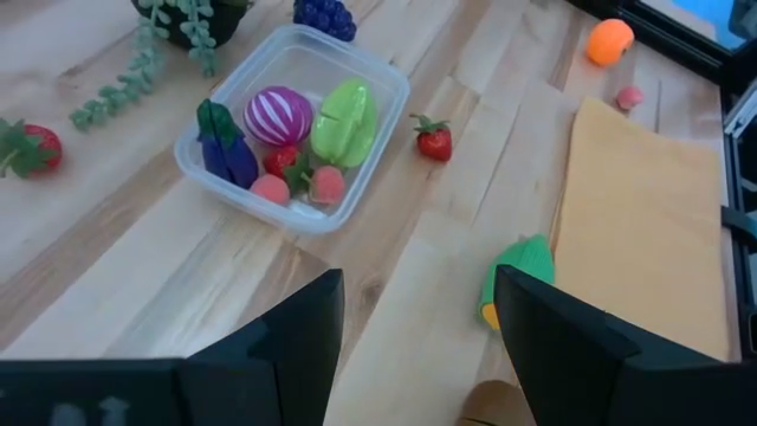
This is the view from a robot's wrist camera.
### Which of the tupperware or the strawberry at (434, 136) would come nearer the other if slid rightward in the camera's view?
the tupperware

### Would it be wrong to say the blue-purple toy eggplant is in the right half of the picture?
yes

### With x increasing to the right across the image, is the x-coordinate of the blue-purple toy eggplant greater than that of the strawberry at (434, 136)?
no

### Of the gripper's left or right sides in the wrist camera view, which one lacks the tupperware?
right

